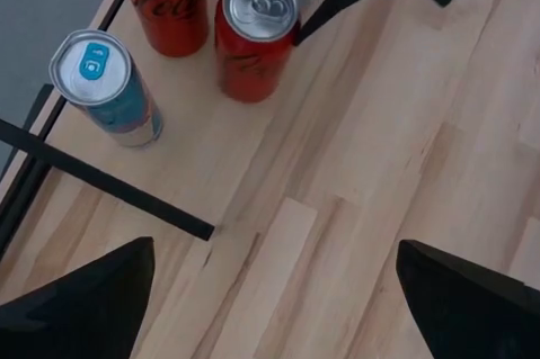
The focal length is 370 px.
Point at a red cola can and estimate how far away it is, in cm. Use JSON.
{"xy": [256, 12], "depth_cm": 25.4}
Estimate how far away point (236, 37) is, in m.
0.259
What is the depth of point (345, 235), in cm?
41.5
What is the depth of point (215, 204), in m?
0.366
